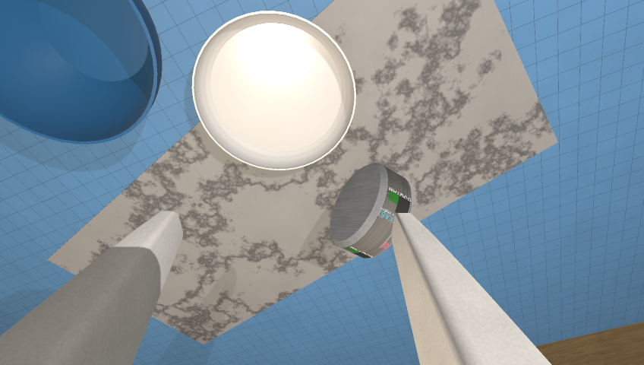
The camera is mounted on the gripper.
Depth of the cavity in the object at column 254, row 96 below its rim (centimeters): 1.7
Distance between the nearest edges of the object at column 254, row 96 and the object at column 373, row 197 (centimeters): 3.8
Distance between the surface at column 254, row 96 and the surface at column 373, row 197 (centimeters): 13.3
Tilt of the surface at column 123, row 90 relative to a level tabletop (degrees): 56
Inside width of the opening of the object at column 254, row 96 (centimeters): 13.0
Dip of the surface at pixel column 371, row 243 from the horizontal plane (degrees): 6
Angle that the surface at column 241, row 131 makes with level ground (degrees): 0
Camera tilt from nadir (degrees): 34
